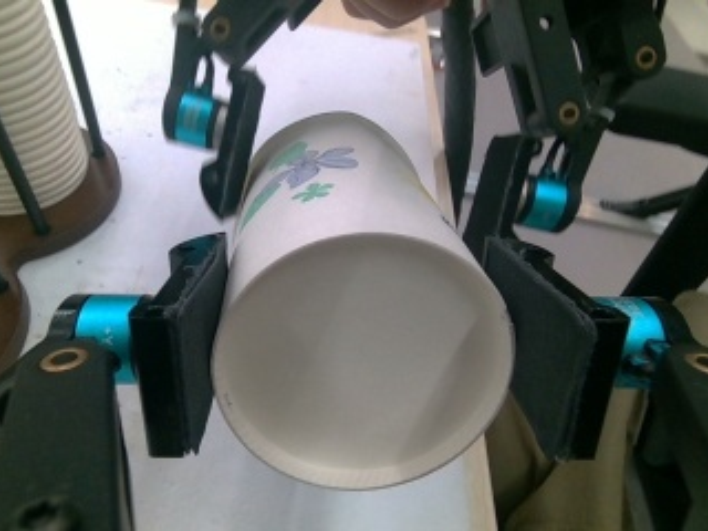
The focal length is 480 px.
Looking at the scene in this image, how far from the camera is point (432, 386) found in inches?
3.41

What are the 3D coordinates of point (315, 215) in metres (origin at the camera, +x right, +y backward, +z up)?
(-0.007, -0.082, 0.009)

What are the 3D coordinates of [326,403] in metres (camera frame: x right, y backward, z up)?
(-0.005, -0.086, -0.025)

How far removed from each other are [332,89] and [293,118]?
5.3 centimetres

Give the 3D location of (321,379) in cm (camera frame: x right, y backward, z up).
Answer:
(-0.6, -8.4, -2.0)

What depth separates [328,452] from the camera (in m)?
0.09

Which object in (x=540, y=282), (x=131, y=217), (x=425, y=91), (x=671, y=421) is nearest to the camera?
(x=671, y=421)

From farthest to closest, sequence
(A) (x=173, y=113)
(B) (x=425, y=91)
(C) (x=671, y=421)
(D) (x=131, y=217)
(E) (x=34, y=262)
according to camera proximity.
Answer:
(B) (x=425, y=91)
(D) (x=131, y=217)
(E) (x=34, y=262)
(A) (x=173, y=113)
(C) (x=671, y=421)

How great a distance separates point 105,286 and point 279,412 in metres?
0.19

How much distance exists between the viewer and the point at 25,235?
23.0 centimetres

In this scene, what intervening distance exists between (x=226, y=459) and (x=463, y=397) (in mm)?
141

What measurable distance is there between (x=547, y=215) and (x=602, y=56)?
4.2 centimetres

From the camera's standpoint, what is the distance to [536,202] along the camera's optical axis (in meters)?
0.13

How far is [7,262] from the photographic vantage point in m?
0.22

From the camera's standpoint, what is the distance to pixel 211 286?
88 mm

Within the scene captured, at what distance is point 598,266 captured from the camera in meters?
1.12

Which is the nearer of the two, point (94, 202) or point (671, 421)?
point (671, 421)

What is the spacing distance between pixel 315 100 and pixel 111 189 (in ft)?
0.56

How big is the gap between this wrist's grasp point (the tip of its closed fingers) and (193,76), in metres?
0.07

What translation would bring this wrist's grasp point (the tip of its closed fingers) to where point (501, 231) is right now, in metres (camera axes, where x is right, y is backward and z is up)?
(0.041, -0.024, 0.017)

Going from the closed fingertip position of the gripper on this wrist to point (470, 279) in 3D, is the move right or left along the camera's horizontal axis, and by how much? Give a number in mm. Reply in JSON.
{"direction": "right", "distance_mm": 19}

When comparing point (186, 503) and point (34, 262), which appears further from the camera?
point (34, 262)

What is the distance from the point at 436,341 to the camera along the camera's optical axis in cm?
8.4

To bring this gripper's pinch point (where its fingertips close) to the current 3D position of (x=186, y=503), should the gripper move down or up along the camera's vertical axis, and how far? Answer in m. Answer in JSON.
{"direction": "down", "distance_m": 0.086}

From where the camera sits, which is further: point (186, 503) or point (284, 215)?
point (186, 503)

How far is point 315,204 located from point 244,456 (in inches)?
5.85

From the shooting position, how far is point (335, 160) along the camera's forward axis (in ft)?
0.34
